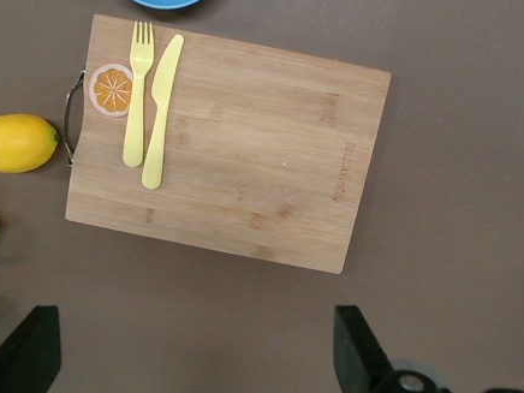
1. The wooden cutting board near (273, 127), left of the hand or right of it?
right
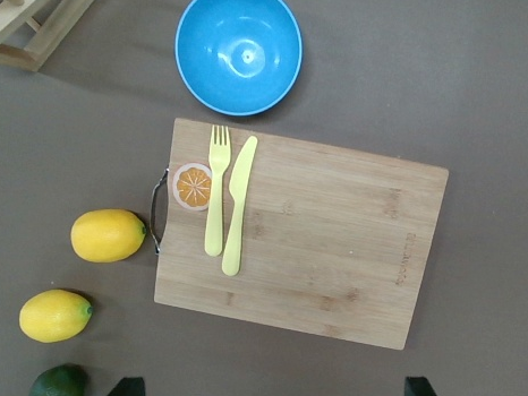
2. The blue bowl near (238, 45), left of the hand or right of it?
left
